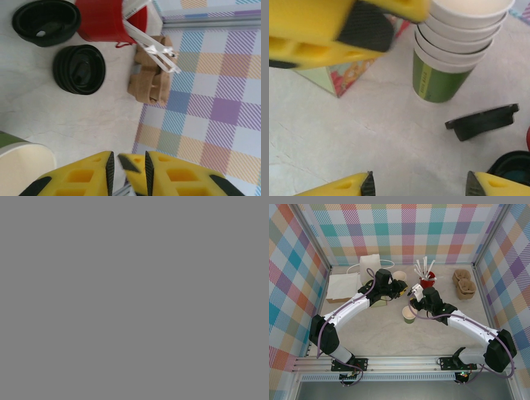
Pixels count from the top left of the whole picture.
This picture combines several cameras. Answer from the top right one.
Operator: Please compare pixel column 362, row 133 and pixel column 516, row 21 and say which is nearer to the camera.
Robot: Pixel column 362, row 133
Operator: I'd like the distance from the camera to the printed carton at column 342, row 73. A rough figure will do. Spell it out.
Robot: Twelve inches
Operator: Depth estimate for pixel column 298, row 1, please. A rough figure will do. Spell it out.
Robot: Three inches
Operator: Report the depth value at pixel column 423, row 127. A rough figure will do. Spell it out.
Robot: Thirteen inches
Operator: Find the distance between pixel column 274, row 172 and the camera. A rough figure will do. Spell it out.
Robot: Eleven inches
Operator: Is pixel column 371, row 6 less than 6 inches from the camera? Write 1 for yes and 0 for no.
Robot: 1
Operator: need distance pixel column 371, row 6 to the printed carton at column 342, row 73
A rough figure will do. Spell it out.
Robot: Nine inches
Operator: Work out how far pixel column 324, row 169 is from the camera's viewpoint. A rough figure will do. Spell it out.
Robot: Eleven inches
